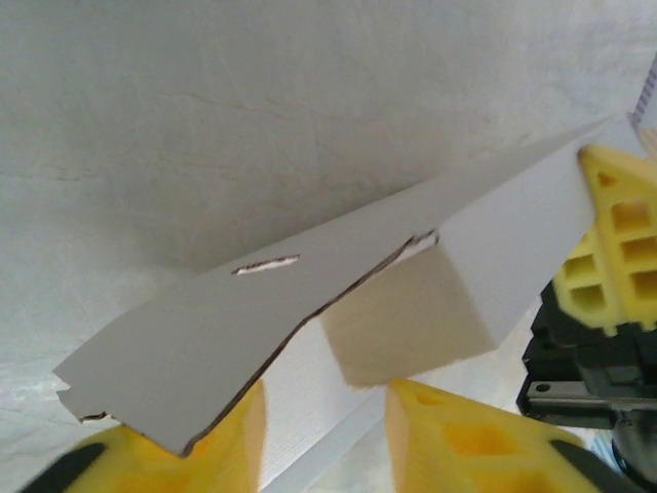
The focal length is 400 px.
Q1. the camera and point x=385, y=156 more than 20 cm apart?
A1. yes

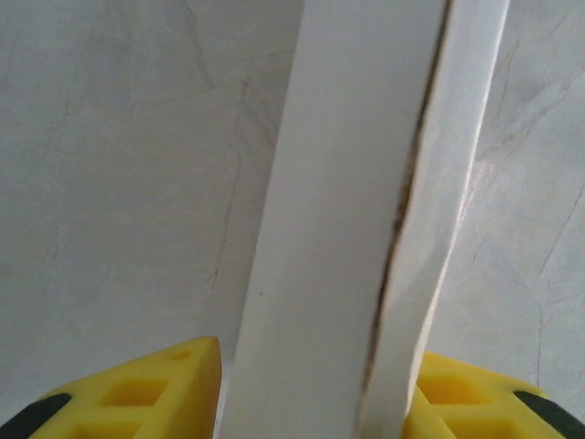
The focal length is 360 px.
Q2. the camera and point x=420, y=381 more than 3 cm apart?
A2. yes

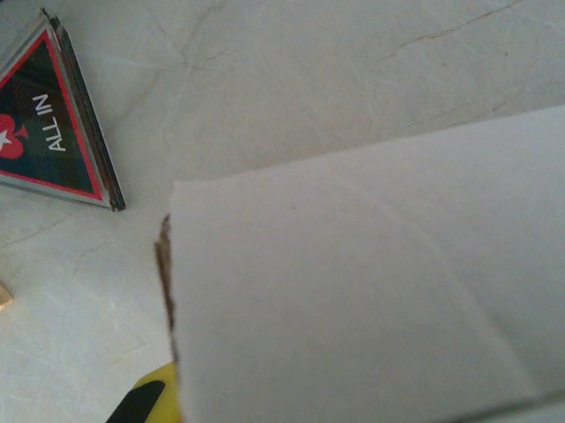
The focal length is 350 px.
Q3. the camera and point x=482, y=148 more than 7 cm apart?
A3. yes

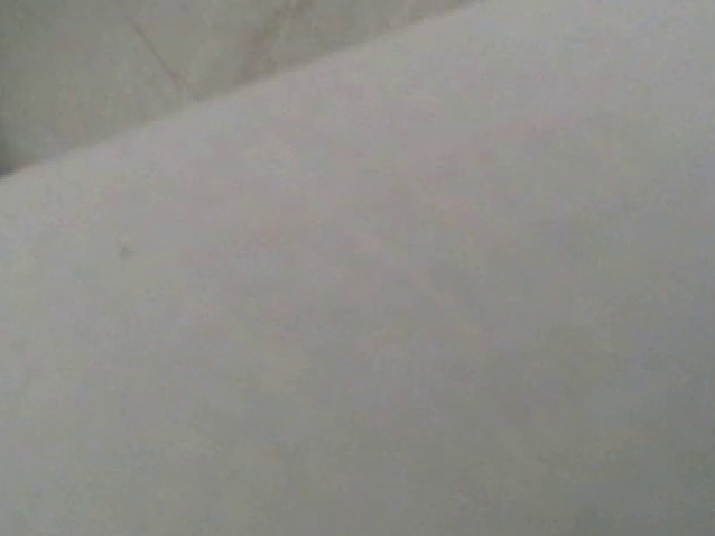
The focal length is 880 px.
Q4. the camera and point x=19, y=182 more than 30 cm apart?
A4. no

